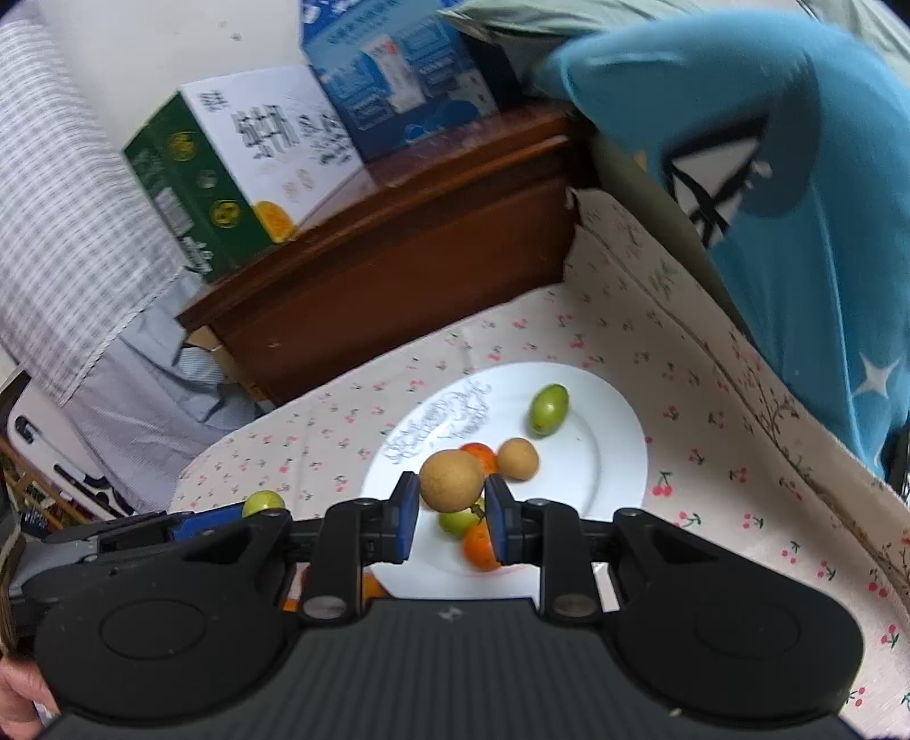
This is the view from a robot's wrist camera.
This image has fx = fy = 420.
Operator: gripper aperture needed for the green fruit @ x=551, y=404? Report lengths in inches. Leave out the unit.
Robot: 1.0
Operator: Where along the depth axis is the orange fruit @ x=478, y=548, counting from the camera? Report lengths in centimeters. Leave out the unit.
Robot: 22.7
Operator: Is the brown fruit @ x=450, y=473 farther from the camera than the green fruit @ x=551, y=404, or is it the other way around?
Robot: green fruit
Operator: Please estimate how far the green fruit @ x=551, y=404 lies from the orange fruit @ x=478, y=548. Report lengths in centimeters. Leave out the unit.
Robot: 10.8
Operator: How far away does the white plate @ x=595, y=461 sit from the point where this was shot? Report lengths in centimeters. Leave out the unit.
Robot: 25.7
